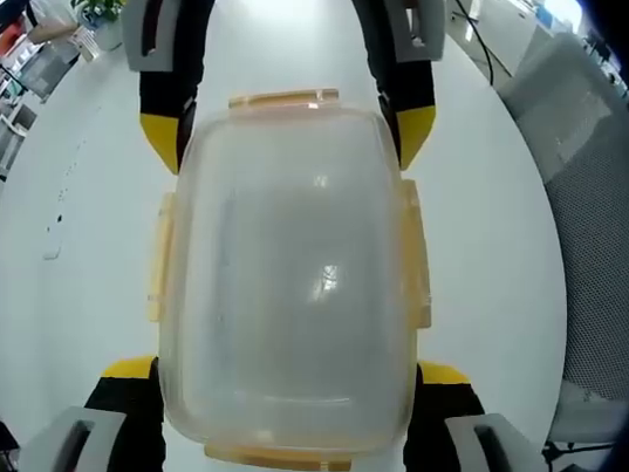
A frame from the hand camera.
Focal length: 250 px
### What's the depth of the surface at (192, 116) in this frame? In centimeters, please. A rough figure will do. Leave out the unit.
10

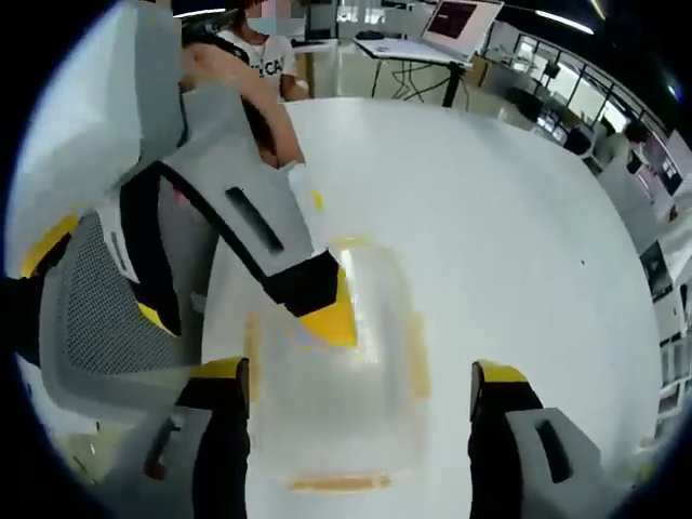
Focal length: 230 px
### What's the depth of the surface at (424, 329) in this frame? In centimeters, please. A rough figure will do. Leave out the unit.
21

